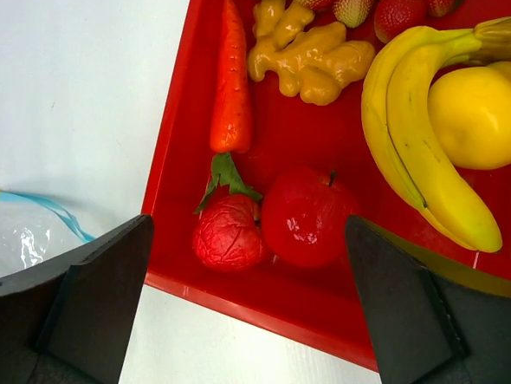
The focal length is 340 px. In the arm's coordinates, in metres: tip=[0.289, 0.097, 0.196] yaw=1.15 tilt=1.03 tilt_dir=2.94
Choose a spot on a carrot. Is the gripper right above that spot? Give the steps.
Carrot: at (230, 81)
Where the gripper would land: (302, 222)
Gap right in the image ≈ -0.062 m
Gap up in the image ≈ 0.124 m
Image right, in the arm's axes = (cos(yaw), sin(yaw)) = (cos(1.15), sin(1.15)) = (0.408, 0.913)
Image up, in the arm's axes = (-sin(yaw), cos(yaw)) = (-0.913, 0.408)
Move = gap right * image right + gap up * image up = -0.062 * (0.408, 0.913) + 0.124 * (-0.913, 0.408) = (-0.139, -0.006) m
New position = tip + move = (0.289, 0.097) + (-0.139, -0.006) = (0.150, 0.091) m
Distance to move = sqrt((-0.139)^2 + (-0.006)^2) = 0.139 m
Lined up (within 0.02 m)? 0.139 >= 0.02, so no
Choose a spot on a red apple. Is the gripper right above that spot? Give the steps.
Red apple: at (307, 217)
Where the gripper would land: (302, 222)
Gap right in the image ≈ 0.004 m
Gap up in the image ≈ 0.004 m
Image right, in the arm's axes = (cos(yaw), sin(yaw)) = (cos(1.15), sin(1.15)) = (0.408, 0.913)
Image up, in the arm's axes = (-sin(yaw), cos(yaw)) = (-0.913, 0.408)
Move = gap right * image right + gap up * image up = 0.004 * (0.408, 0.913) + 0.004 * (-0.913, 0.408) = (-0.002, 0.005) m
New position = tip + move = (0.289, 0.097) + (-0.002, 0.005) = (0.287, 0.102) m
Distance to move = sqrt((-0.002)^2 + 0.005^2) = 0.005 m
Lined up (within 0.02 m)? 0.005 < 0.02, so yes
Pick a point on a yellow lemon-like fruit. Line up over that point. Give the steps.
Yellow lemon-like fruit: at (477, 115)
Where the gripper would land: (302, 222)
Gap right in the image ≈ 0.120 m
Gap up in the image ≈ 0.068 m
Image right, in the arm's axes = (cos(yaw), sin(yaw)) = (cos(1.15), sin(1.15)) = (0.408, 0.913)
Image up, in the arm's axes = (-sin(yaw), cos(yaw)) = (-0.913, 0.408)
Move = gap right * image right + gap up * image up = 0.120 * (0.408, 0.913) + 0.068 * (-0.913, 0.408) = (-0.013, 0.137) m
New position = tip + move = (0.289, 0.097) + (-0.013, 0.137) = (0.276, 0.234) m
Distance to move = sqrt((-0.013)^2 + 0.137^2) = 0.138 m
Already lined up (within 0.02 m)? 0.138 >= 0.02, so no
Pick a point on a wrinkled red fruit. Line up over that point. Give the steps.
Wrinkled red fruit: at (229, 231)
Where the gripper would land: (302, 222)
Gap right in the image ≈ -0.059 m
Gap up in the image ≈ -0.007 m
Image right, in the arm's axes = (cos(yaw), sin(yaw)) = (cos(1.15), sin(1.15)) = (0.408, 0.913)
Image up, in the arm's axes = (-sin(yaw), cos(yaw)) = (-0.913, 0.408)
Move = gap right * image right + gap up * image up = -0.059 * (0.408, 0.913) + (-0.007) * (-0.913, 0.408) = (-0.018, -0.057) m
New position = tip + move = (0.289, 0.097) + (-0.018, -0.057) = (0.271, 0.040) m
Distance to move = sqrt((-0.018)^2 + (-0.057)^2) = 0.060 m
Already lined up (within 0.02 m)? 0.060 >= 0.02, so no
